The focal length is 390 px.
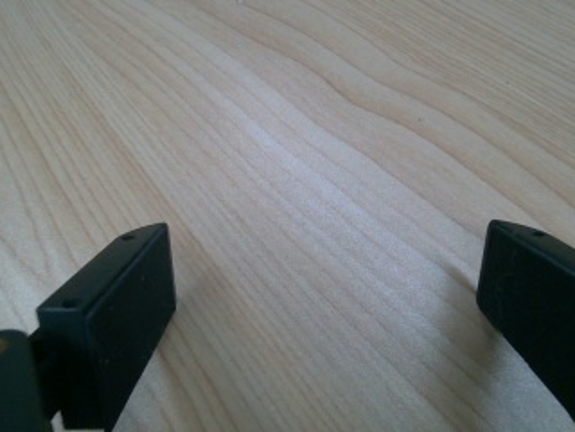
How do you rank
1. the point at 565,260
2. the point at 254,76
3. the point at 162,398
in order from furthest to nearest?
the point at 254,76
the point at 162,398
the point at 565,260

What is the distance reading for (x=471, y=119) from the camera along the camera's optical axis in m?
0.13

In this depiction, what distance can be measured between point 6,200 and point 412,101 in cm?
13.4

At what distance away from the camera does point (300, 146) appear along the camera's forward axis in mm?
126

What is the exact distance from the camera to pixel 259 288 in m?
0.10

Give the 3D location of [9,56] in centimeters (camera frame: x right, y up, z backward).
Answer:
(-10.5, 6.0, -14.7)

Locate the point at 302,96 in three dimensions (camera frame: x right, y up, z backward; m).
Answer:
(0.005, 0.042, -0.137)

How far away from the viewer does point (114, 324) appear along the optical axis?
65 mm

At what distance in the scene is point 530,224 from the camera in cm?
11.3

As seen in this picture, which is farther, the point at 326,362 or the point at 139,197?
the point at 139,197

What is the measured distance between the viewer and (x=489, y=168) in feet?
0.40

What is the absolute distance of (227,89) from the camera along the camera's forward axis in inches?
5.45

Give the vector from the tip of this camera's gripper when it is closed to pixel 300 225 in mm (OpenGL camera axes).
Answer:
(-6, 6, 0)

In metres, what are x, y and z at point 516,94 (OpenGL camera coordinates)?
(0.082, 0.043, -0.137)

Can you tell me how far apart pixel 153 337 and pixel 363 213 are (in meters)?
0.07

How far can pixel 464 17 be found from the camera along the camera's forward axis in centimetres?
15.7

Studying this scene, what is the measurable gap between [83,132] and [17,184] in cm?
2.6

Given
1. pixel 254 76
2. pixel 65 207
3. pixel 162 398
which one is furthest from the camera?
pixel 254 76

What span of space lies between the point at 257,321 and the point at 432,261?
0.165ft

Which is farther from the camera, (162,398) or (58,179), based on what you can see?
(58,179)

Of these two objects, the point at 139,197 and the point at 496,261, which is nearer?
the point at 496,261

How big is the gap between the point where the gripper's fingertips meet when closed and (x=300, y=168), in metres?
0.03

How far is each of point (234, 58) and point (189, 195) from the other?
0.198 ft

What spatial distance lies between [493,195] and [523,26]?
8.6 centimetres

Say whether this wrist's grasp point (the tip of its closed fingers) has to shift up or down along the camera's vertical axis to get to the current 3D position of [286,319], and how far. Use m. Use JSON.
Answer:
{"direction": "down", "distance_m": 0.018}

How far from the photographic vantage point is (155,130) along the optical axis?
130 millimetres

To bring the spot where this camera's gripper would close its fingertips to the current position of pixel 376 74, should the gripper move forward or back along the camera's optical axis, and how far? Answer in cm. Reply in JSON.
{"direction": "forward", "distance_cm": 3.0}
